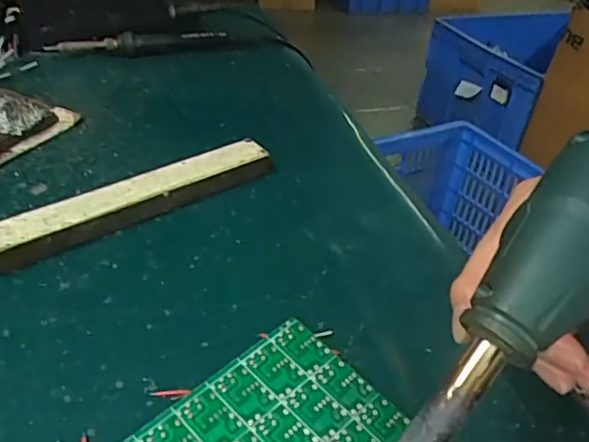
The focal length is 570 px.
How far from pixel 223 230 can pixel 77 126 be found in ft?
0.588

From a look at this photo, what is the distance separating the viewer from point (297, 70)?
0.582m

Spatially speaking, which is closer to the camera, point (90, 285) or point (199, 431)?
point (199, 431)

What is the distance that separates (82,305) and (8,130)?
19.1 cm

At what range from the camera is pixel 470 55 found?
1.696 meters

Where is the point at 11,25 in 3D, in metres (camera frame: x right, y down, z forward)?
(-0.287, -0.198, 0.578)

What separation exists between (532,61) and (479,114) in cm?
48.5

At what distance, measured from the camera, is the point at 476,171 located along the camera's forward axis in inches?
46.22

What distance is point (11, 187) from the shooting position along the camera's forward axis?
399 mm

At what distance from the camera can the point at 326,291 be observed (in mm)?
341

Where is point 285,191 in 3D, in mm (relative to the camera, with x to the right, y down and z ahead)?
(-6, -22, 421)

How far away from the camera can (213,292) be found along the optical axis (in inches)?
13.16

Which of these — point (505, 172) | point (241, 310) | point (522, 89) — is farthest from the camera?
point (522, 89)

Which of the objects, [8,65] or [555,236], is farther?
[8,65]

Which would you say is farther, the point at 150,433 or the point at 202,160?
the point at 202,160

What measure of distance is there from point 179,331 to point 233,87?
29.9 centimetres

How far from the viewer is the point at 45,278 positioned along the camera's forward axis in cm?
33.5

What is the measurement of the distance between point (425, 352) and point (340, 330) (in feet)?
0.156

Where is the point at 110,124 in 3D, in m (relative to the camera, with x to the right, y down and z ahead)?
(-0.155, -0.081, 0.479)

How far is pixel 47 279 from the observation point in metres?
0.334

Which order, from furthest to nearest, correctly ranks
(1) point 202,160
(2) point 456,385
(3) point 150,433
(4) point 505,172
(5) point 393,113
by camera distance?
(5) point 393,113
(4) point 505,172
(1) point 202,160
(3) point 150,433
(2) point 456,385

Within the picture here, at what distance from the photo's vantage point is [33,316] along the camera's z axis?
12.21 inches

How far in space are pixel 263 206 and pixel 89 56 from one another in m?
0.291
